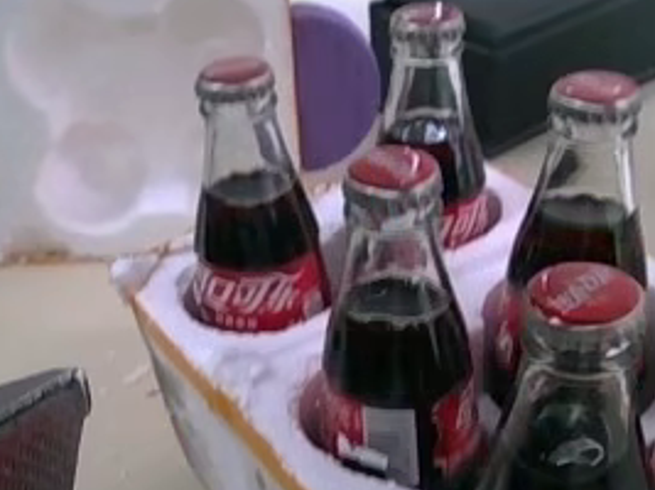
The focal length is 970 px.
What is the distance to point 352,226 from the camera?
280 mm

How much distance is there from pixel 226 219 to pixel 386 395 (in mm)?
97

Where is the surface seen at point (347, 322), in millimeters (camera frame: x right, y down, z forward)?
(6, 23, 291)

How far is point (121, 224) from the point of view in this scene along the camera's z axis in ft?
1.879

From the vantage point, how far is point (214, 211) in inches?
13.82

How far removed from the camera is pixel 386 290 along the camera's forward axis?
0.282 m

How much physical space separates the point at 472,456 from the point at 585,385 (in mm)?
96

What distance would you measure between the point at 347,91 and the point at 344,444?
335 millimetres

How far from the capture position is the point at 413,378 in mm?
287

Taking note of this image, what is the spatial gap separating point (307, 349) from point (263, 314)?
2.5 cm

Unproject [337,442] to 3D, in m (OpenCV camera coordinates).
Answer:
(0.003, 0.063, 0.303)

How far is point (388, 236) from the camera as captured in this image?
10.84 inches

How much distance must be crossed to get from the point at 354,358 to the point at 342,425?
0.024m

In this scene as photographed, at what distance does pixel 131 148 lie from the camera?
55.0 cm

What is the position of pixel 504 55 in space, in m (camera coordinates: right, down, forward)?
(0.116, -0.124, 0.660)

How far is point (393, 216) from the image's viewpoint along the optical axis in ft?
0.893

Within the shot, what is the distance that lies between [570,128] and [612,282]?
9.9cm

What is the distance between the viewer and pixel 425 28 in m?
0.376
